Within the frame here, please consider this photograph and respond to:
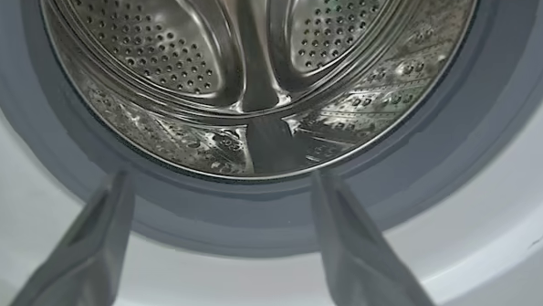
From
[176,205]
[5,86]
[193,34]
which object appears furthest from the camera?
[193,34]

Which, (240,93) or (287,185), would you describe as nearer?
(287,185)

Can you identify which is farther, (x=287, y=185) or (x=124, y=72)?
(x=124, y=72)

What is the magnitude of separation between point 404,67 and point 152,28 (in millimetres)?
351

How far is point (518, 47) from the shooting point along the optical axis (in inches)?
11.11

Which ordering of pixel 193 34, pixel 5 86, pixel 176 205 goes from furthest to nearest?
pixel 193 34
pixel 176 205
pixel 5 86

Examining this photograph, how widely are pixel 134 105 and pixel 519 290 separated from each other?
1.720 ft

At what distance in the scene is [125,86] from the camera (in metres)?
0.657

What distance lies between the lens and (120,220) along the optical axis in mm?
95

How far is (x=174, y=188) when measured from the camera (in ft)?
1.136

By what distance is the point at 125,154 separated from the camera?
351mm

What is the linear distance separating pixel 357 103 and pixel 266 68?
5.83 inches

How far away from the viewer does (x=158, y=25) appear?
0.630 m

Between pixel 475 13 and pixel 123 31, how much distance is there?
0.474 m

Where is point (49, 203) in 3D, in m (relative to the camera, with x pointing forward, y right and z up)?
(0.291, -0.151, -0.034)

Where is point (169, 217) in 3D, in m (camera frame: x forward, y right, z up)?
(0.313, -0.073, -0.046)

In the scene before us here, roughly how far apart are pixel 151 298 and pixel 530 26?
323mm

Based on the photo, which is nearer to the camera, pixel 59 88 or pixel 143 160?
pixel 59 88

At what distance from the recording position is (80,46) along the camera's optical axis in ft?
2.005

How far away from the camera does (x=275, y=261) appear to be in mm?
351

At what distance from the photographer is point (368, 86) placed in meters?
0.646

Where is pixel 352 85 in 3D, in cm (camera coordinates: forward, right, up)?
(67.2, 11.6, 9.9)

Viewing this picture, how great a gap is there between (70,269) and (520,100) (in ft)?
0.962
